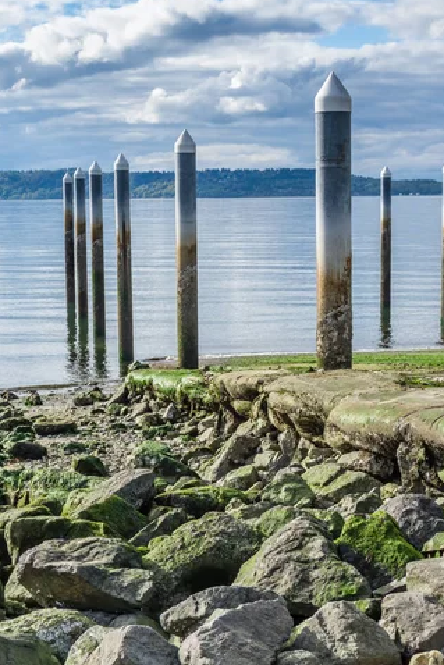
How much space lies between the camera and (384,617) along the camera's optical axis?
595 cm

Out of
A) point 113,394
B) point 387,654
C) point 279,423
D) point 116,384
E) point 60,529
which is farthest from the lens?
point 116,384

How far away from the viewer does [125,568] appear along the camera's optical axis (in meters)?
7.26

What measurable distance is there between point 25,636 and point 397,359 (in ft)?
51.1

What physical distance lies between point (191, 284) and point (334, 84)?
25.2 ft

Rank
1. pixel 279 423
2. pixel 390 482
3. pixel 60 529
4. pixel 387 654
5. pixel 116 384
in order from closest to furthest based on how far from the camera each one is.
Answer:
pixel 387 654 → pixel 60 529 → pixel 390 482 → pixel 279 423 → pixel 116 384

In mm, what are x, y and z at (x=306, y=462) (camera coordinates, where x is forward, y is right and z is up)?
(11441, 826, -1266)

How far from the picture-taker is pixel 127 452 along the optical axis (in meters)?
14.6

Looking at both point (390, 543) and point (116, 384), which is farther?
point (116, 384)

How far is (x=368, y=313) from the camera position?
129 ft

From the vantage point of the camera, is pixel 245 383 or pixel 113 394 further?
pixel 113 394

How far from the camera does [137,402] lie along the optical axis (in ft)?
59.7

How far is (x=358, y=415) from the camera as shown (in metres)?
10.9

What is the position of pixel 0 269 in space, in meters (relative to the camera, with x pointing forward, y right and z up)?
(63.53, -11.91, 3.41)

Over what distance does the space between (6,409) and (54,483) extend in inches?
311

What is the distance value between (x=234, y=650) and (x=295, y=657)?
0.98 ft

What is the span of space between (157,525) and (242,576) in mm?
1844

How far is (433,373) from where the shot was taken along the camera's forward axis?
1407 cm

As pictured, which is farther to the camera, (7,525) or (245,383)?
(245,383)

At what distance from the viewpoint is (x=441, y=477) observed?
9.39 m

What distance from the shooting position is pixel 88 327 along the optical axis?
34.7m

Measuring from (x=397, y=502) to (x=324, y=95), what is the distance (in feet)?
21.6

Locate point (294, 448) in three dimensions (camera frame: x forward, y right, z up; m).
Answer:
(12.33, 0.76, -1.22)
